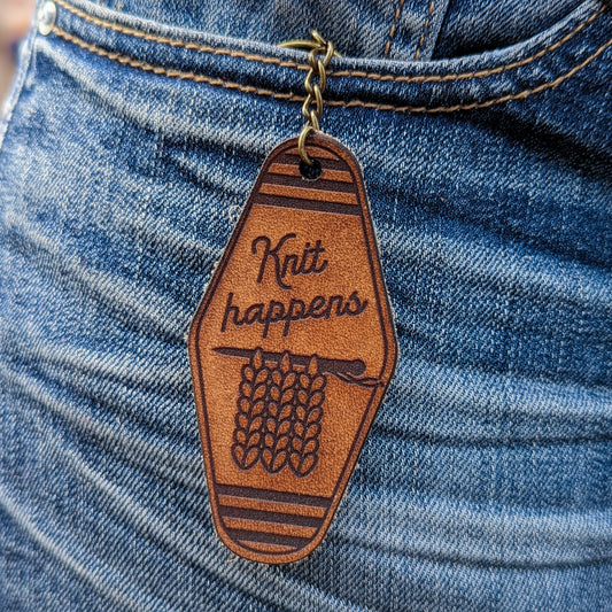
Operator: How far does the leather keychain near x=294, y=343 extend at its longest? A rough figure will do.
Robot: I'd put the leather keychain near x=294, y=343 at 11 cm.
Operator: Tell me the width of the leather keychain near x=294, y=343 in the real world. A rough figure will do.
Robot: I'd say 4 cm.
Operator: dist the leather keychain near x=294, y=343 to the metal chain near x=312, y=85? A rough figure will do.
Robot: Roughly 5 cm in a straight line.
